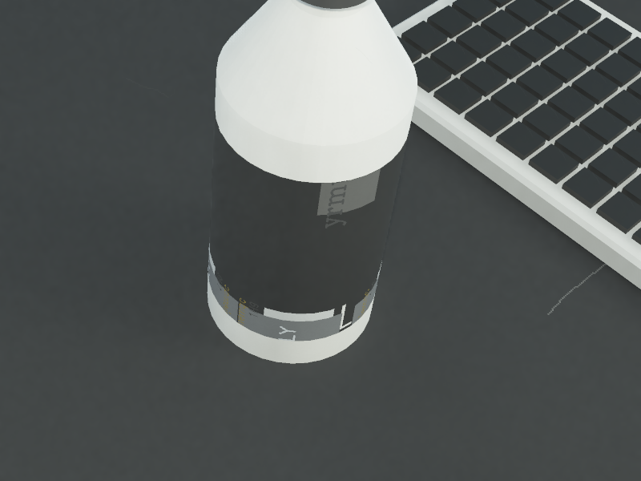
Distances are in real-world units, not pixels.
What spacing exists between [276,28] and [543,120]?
0.212 meters

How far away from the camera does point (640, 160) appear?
1.802 ft

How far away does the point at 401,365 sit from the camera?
0.484m

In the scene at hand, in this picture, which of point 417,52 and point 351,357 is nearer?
point 351,357

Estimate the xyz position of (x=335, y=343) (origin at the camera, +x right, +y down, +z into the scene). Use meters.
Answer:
(0.006, 0.040, 0.478)

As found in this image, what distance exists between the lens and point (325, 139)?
1.273 ft

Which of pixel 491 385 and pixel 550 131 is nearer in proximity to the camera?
pixel 491 385

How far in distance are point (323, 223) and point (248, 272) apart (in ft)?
0.140

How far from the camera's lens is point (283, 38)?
38.2 centimetres

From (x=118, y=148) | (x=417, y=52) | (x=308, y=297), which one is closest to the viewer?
(x=308, y=297)

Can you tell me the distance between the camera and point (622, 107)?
1.876 feet

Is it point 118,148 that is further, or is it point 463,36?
point 463,36

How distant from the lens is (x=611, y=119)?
22.27 inches

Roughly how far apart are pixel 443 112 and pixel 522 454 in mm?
173

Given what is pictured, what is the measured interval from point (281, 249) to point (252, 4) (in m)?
0.230

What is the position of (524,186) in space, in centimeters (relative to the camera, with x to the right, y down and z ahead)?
(9.0, -2.4, 54.0)

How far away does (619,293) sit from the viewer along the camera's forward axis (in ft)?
1.705

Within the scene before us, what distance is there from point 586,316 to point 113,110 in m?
0.232

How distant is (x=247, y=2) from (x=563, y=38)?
0.160 m

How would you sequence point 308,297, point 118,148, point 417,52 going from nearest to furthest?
point 308,297
point 118,148
point 417,52

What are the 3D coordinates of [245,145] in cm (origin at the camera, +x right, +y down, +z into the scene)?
(-2.5, -3.1, 40.1)

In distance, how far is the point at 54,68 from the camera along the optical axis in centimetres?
57.7

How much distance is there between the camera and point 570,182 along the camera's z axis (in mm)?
536
